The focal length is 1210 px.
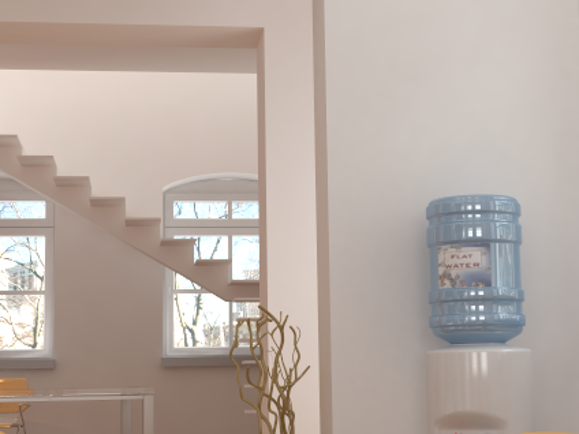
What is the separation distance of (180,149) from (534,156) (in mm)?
6648

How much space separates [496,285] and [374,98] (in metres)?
1.00

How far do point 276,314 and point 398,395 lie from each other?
2.50 m

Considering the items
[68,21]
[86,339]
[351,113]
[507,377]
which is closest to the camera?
[507,377]

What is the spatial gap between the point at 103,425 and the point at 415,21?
6839 mm

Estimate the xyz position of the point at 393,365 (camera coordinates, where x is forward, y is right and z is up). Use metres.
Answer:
(4.96, 0.43, -0.61)

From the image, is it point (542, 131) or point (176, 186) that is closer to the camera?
point (542, 131)

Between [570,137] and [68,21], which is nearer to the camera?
[570,137]

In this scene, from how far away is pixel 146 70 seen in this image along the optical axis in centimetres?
1021

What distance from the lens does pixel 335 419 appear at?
4897 mm

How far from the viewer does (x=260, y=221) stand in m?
7.86

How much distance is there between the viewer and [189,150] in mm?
11460

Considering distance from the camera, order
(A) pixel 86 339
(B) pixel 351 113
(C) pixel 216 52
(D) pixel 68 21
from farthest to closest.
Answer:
(A) pixel 86 339
(C) pixel 216 52
(D) pixel 68 21
(B) pixel 351 113

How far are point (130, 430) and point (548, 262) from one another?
19.0ft

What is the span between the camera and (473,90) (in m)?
5.15

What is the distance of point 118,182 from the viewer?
37.2ft

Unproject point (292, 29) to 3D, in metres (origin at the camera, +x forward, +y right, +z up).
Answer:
(7.64, 0.02, 1.18)

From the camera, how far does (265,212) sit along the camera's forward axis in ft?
24.7

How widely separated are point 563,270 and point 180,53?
5.27 m

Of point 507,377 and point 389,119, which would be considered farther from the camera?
point 389,119

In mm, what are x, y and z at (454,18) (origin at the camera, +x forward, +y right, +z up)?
(5184, 706, 852)

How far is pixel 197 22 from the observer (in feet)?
24.8

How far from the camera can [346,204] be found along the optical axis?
5.02 m
